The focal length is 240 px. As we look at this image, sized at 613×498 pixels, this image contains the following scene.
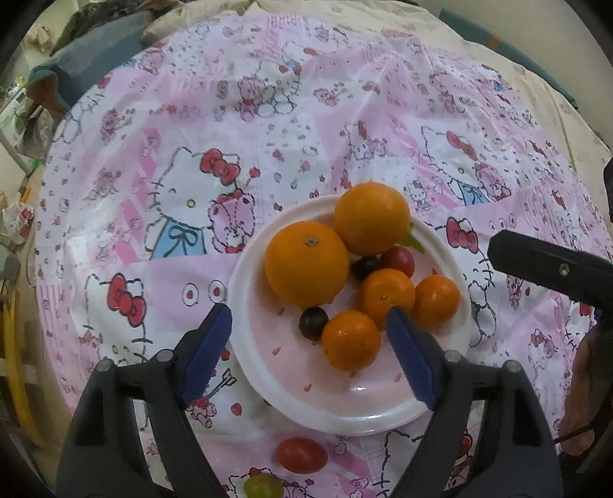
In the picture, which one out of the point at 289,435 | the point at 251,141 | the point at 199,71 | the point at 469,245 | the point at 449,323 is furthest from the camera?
the point at 199,71

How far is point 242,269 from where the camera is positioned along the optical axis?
173 mm

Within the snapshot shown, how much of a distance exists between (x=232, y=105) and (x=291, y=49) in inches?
8.93

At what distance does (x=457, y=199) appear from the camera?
0.230m

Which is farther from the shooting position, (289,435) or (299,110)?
(299,110)

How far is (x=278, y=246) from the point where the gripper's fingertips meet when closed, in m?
0.049

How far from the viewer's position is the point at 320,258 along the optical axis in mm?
155

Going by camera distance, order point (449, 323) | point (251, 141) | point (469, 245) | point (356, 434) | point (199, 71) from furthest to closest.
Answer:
point (199, 71)
point (251, 141)
point (469, 245)
point (449, 323)
point (356, 434)

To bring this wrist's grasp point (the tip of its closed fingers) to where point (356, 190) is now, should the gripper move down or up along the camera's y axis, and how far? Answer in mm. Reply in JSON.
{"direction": "up", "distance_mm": 76}

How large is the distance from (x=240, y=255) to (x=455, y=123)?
1.207 ft

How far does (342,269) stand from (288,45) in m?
0.451

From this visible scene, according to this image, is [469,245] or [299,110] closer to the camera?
[469,245]

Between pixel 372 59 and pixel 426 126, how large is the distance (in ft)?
0.516

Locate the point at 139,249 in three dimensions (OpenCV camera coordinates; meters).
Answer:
(-0.148, 0.003, 0.170)

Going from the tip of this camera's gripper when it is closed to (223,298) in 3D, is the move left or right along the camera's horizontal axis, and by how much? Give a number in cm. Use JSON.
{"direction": "left", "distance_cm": 6.5}

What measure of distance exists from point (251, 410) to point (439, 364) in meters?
0.142

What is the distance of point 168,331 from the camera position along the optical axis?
0.150 m

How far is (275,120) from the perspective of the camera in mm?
258

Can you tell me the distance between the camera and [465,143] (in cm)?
26.9

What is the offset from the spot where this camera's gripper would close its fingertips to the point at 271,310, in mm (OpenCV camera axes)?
(-28, 15, 48)

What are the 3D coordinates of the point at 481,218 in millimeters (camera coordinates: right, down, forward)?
(203, -33, 220)

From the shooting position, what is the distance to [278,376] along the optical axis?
146 millimetres

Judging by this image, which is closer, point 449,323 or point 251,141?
point 449,323

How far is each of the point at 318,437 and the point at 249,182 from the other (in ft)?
0.759

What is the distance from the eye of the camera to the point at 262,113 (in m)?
0.264

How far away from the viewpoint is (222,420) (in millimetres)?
132

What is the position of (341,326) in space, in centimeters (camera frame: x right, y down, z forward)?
(2.2, 5.3, 14.7)
